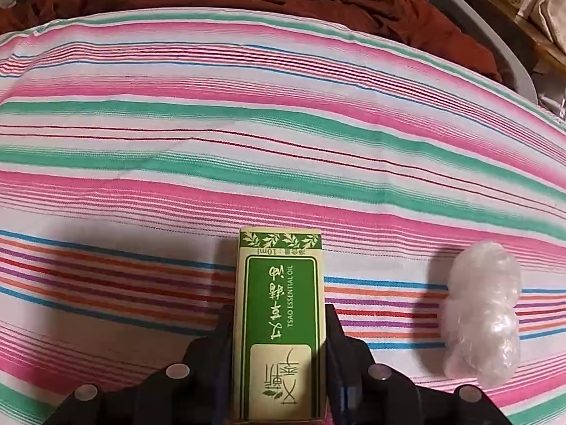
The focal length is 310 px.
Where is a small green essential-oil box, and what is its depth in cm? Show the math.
Pixel: (279, 309)
Edges: (235, 324), (324, 324)
Apparent size = 324 − 235 = 89 px
Physical size ≈ 3.0 cm
Distance from the camera = focal length × physical size ÷ apparent size = 310 × 3.0 ÷ 89 = 10.4 cm
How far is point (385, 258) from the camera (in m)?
0.150
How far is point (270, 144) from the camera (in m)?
0.172
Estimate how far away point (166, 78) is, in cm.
18.8
